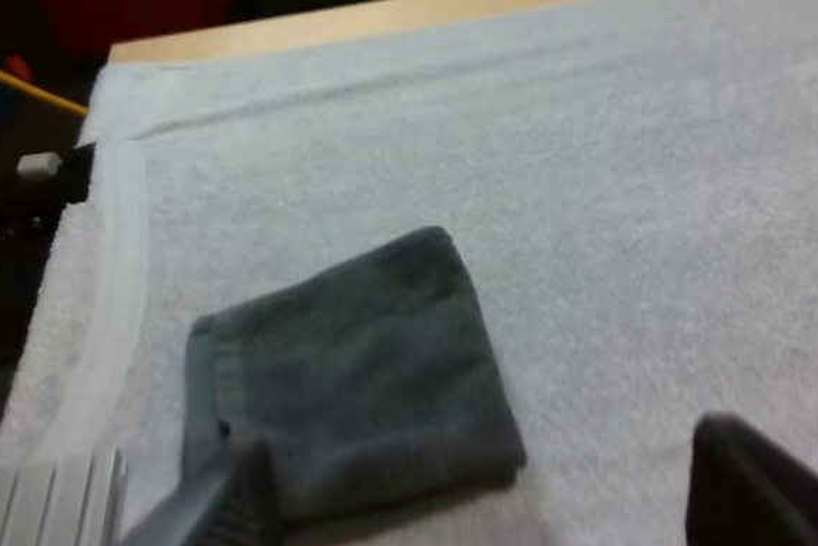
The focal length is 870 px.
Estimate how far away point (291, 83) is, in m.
0.578
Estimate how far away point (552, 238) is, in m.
0.486
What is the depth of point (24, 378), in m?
0.457
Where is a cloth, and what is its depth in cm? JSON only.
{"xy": [359, 369], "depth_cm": 41.5}
